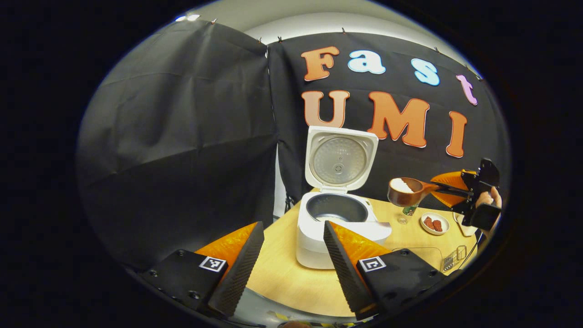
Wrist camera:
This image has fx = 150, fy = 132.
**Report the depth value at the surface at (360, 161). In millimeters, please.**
~480 millimeters

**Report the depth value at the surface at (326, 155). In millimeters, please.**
~496 millimeters

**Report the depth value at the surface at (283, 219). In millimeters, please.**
~608 millimeters

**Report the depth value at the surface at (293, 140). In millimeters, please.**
~1104 millimeters

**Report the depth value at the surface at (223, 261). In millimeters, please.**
~63 millimeters

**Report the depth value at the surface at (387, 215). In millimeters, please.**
~578 millimeters

